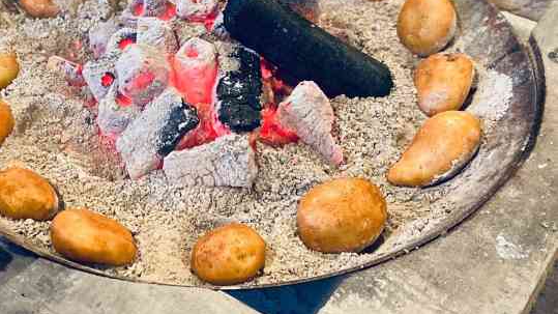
Straight-line distance, the potato with ash at pixel column 438, row 149 to the burning charcoal at pixel column 302, row 45: 6.2 in.
The Euclidean distance from point column 360, row 205 to point column 306, row 166 measures 4.1 in.
In this image, the depth of the potato with ash at pixel column 438, row 149 is roughly 38.9 in.
The camera sees the burning charcoal at pixel column 302, row 45 at a depth of 41.2 in.
Along the camera's viewing axis, point column 360, row 205 is 36.6 in out.
Seen from the camera, point column 306, row 166 lies at a depth of 40.3 in.
The distance between the lens and point column 37, row 213 is 38.0 in.
In this image, the depth of point column 232, row 150 is roughly 38.9 in.
